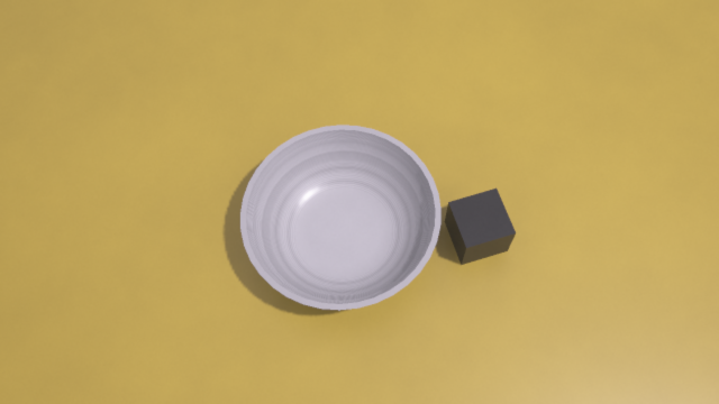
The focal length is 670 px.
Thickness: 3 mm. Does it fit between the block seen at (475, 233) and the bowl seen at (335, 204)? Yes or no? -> yes
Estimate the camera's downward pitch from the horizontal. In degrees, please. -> 66°
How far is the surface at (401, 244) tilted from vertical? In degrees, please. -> 53°
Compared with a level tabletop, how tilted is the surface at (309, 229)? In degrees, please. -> 0°
